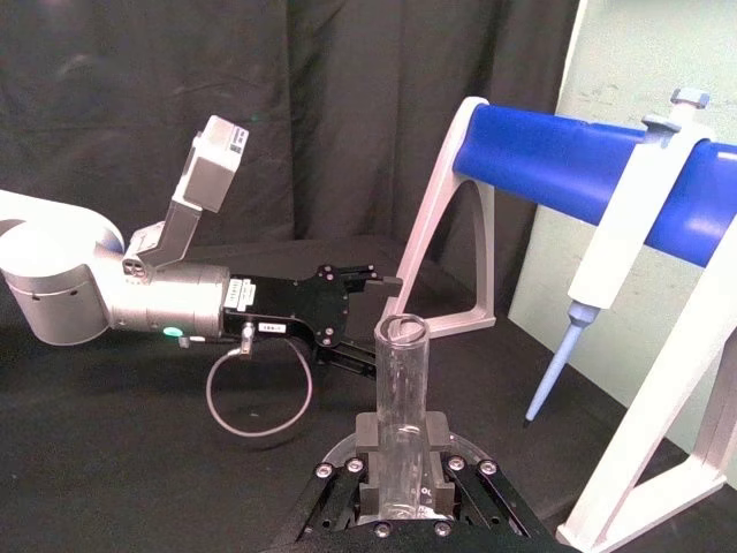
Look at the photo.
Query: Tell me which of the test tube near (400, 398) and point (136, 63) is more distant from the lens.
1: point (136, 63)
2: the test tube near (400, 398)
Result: 1
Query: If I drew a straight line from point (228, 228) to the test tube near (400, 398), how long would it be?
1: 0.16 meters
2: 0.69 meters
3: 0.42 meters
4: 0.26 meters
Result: 2
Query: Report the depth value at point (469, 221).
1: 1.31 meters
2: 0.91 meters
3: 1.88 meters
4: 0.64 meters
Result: 2
